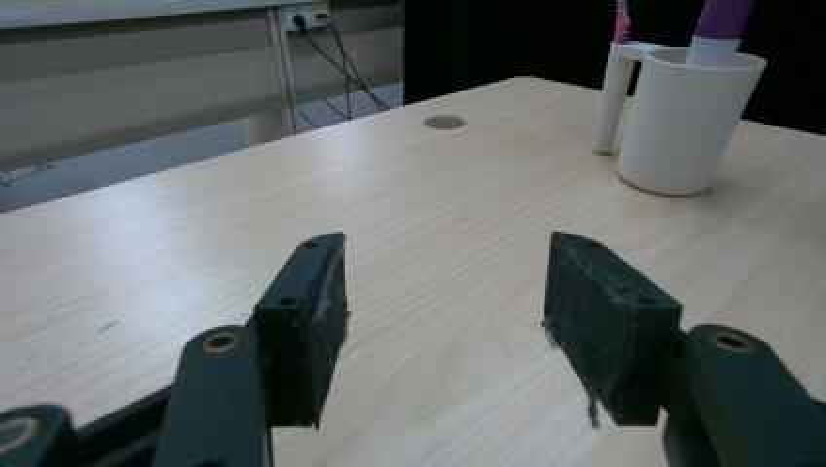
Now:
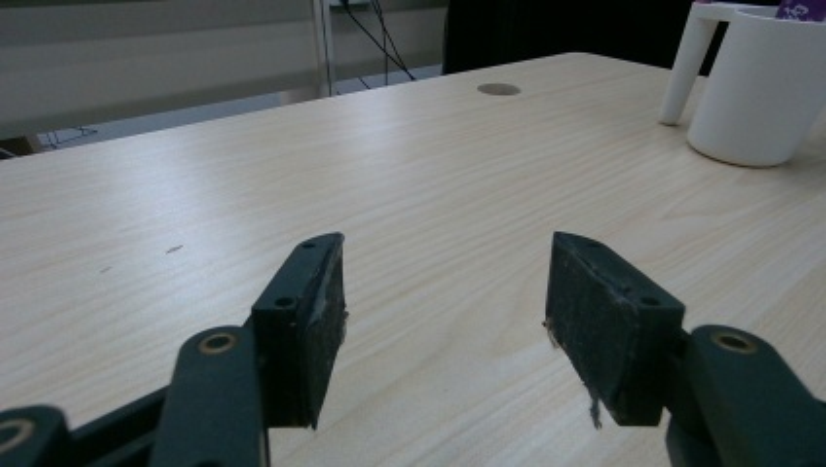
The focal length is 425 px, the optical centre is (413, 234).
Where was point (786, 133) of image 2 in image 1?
[701, 163]
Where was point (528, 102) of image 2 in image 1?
[472, 135]
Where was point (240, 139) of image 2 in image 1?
[186, 192]
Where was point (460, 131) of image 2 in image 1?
[405, 171]
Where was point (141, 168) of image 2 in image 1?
[82, 232]
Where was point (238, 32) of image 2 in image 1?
[194, 61]
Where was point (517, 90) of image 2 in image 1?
[462, 122]
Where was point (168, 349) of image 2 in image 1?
hidden
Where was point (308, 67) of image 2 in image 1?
[269, 92]
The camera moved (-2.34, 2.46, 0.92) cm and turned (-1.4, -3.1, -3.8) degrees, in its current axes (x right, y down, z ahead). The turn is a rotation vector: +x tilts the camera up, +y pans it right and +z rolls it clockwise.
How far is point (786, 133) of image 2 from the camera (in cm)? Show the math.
Same point in image 1: (701, 163)
Lens distortion: small
Without the rotation = (701, 163) rotated by (1.4, 3.1, 3.8) degrees = (742, 170)
Shift in x = 742 - 786 = -44 px
Pixels from centre = 742 - 413 = 329 px
Depth = (focal length × move right - pixels from centre × move ahead) / shift = (425 × (-2.34) - 329 × 0.92) / (-44) = (-994.5 - 302.68) / (-44) = -1297.18 / (-44) = 29.5 cm
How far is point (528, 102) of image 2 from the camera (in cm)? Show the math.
Same point in image 1: (472, 135)
Lens distortion: small
Without the rotation = (472, 135) rotated by (1.4, 3.1, 3.8) degrees = (503, 128)
Shift in y = 128 - 102 = 26 px
Pixels from centre = 128 - 234 = -106 px
Depth = (focal length × move down - pixels from centre × move ahead) / shift = (425 × 2.46 - (-106) × 0.92) / 26 = (1045.5 - (-97.52)) / 26 = 1143.02 / 26 = 44.0 cm
